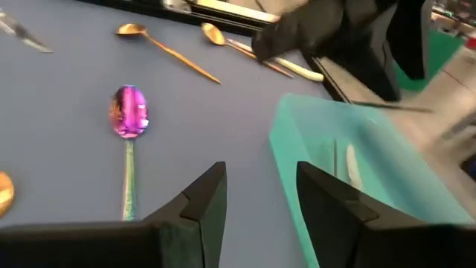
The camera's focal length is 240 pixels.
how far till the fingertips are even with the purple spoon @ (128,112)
In the gripper's forward direction, the gap from the tips to the purple spoon @ (128,112) measures 0.168 m.

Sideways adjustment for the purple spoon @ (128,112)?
Seen from the wrist camera, the purple spoon @ (128,112) is offset from the fingertips by 0.134 m to the left.

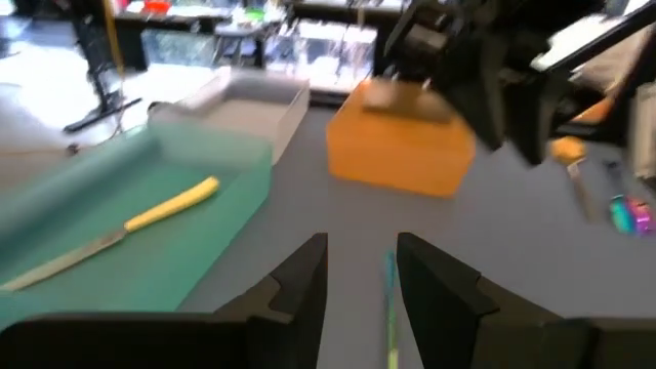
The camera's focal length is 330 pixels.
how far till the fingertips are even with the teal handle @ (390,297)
In the gripper's forward direction, the gap from the tips to the teal handle @ (390,297) measures 0.150 m.

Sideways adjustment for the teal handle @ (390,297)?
Seen from the wrist camera, the teal handle @ (390,297) is offset from the fingertips by 0.042 m to the right.

